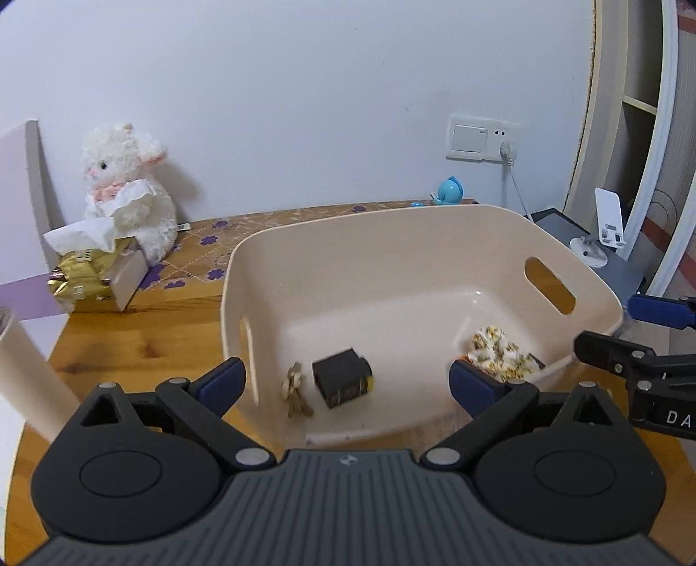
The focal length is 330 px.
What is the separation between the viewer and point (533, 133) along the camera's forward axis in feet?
1.891

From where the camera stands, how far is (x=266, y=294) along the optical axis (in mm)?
305

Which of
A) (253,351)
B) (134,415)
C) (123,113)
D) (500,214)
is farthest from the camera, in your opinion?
(123,113)

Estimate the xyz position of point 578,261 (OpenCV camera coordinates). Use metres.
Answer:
(0.216, -0.020, 0.250)

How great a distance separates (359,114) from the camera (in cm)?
50.3

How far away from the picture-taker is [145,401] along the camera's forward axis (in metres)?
0.080

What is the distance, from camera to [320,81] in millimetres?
454

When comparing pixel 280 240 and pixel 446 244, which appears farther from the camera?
pixel 446 244

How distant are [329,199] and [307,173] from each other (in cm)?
6.8

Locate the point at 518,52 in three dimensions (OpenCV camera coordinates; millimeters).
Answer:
(336, -456, 455)

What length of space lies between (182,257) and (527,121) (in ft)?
2.357

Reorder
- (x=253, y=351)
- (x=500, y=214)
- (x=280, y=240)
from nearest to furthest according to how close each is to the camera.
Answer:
(x=253, y=351) < (x=280, y=240) < (x=500, y=214)

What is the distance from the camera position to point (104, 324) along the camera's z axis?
1.111 feet

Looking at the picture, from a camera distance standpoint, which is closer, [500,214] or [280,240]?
[280,240]

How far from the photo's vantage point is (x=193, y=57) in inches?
14.81

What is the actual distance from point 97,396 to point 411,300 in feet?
1.097

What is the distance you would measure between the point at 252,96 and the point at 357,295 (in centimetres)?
36.7

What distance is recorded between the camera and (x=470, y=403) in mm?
113

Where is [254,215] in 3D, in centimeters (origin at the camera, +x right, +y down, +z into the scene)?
(-17.3, -12.4, 56.8)

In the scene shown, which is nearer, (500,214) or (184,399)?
(184,399)

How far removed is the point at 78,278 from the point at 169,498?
0.449 meters

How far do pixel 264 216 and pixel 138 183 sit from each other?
23.8 centimetres

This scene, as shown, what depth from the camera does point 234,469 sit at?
0.184ft
